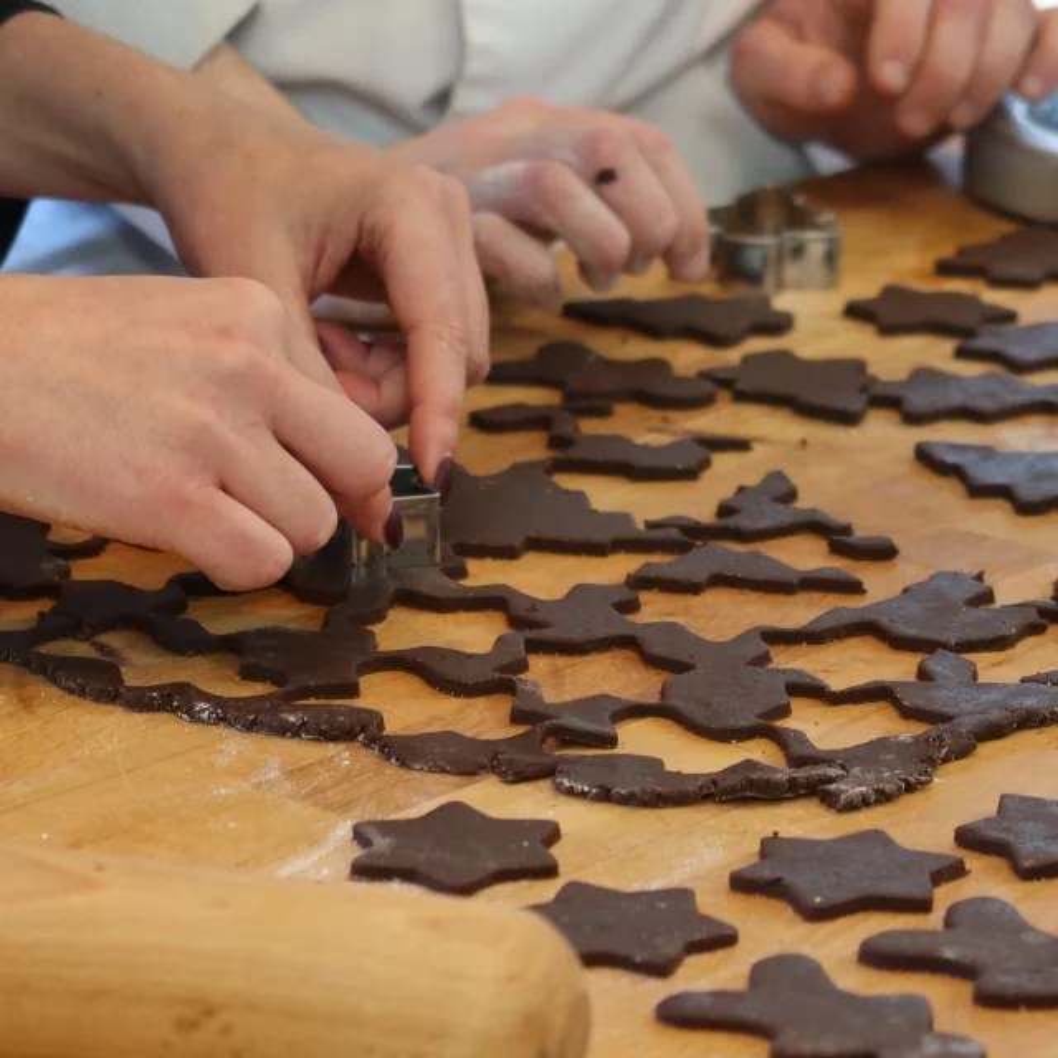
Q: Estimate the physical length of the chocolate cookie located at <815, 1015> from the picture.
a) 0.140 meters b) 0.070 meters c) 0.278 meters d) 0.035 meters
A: b
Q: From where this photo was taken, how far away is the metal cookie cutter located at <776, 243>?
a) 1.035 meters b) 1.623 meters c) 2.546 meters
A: a
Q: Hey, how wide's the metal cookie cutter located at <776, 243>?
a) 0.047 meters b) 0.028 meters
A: a
